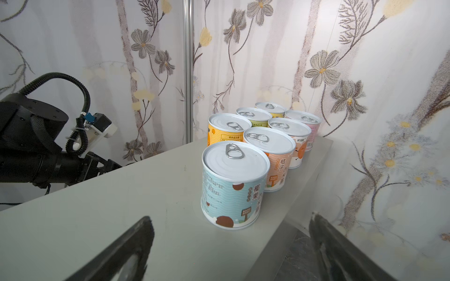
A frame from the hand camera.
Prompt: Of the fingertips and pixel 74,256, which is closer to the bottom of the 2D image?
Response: pixel 74,256

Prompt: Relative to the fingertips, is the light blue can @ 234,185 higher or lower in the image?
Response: higher

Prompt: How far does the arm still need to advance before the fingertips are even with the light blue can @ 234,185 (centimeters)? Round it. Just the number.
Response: 5

